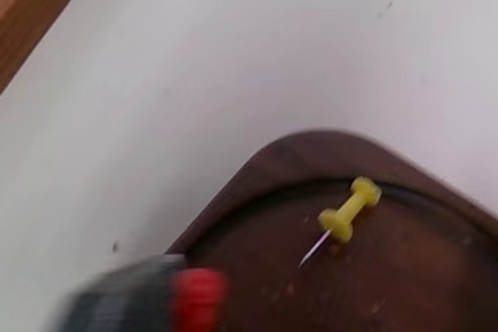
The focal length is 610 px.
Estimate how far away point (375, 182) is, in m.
0.145
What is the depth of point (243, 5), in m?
0.177
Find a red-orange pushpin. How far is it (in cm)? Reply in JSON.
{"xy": [336, 223], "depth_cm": 13.7}
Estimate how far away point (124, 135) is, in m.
0.155
